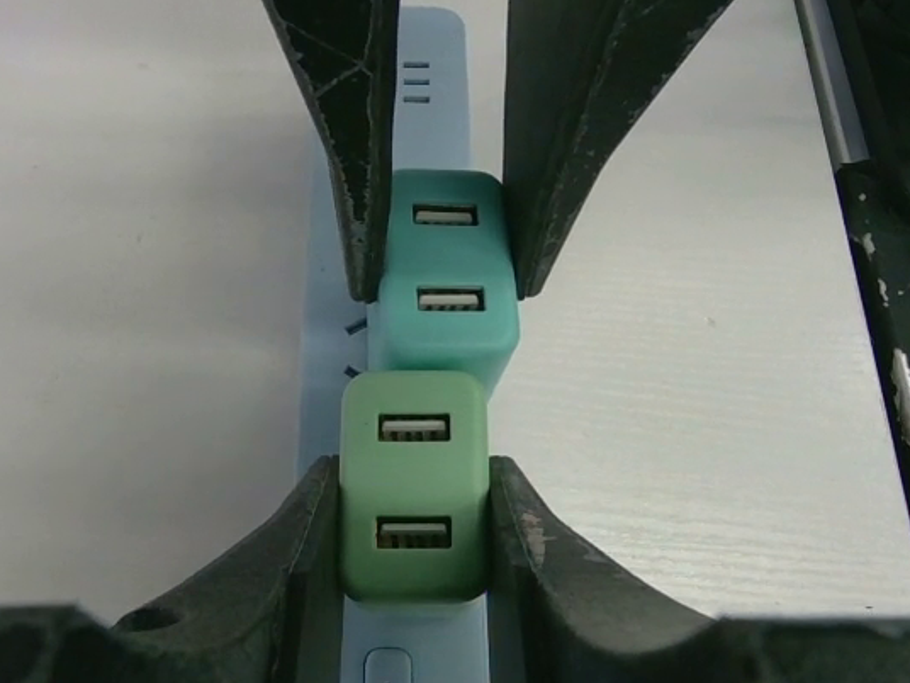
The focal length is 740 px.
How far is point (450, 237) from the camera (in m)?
0.135
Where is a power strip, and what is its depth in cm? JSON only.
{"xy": [413, 648], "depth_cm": 14.9}
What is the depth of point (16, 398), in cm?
20.9
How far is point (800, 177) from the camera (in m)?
0.262
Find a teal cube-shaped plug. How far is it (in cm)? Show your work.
Pixel: (443, 321)
Edge pixels: (386, 267), (517, 290)
Span in the image = √((517 − 386)² + (290 − 267)²) = 133 px
Actual span ≈ 2.4 cm
Distance = focal length × actual span ÷ span in the image = 740 × 2.4 ÷ 133 = 13.4 cm
